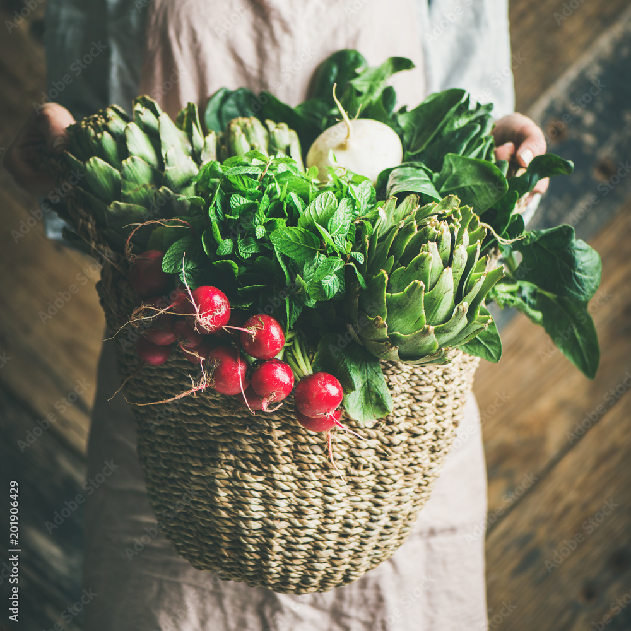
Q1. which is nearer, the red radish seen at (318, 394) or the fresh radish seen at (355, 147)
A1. the red radish

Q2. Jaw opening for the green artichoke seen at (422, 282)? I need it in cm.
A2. ~10.6 centimeters

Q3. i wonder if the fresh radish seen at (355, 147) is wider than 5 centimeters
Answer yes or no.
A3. yes

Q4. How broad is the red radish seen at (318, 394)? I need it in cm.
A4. ~3.0 centimeters

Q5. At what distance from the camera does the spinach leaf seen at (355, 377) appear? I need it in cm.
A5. ~43.1 centimeters

